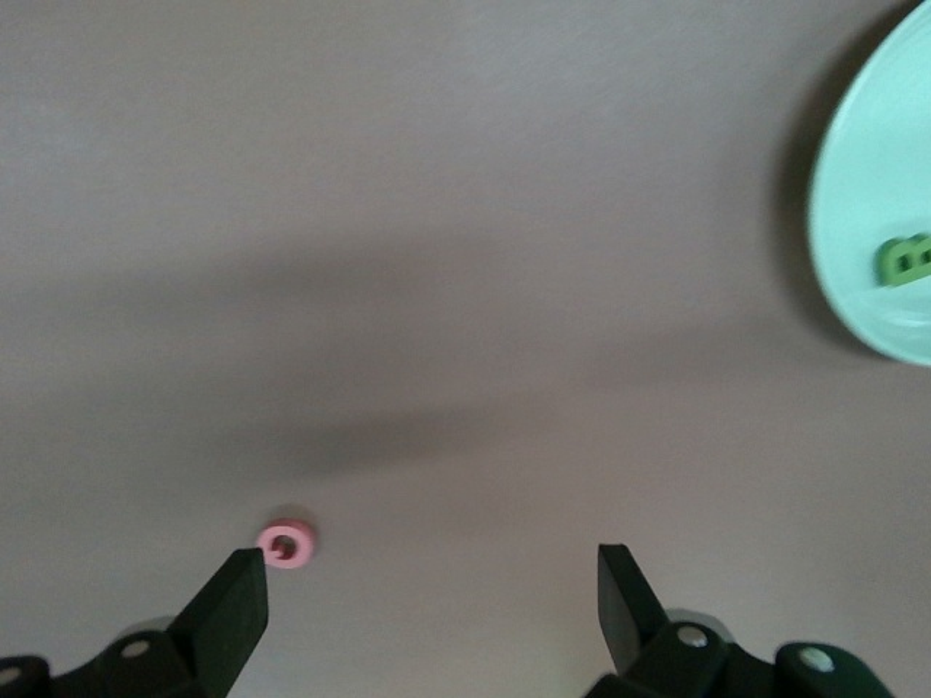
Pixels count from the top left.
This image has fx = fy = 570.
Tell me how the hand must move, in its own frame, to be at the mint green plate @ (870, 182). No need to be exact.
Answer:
right: 0.22 m; up: 0.13 m; forward: 0.14 m
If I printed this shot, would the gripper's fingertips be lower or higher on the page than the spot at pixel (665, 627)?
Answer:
higher
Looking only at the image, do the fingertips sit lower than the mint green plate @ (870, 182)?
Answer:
yes
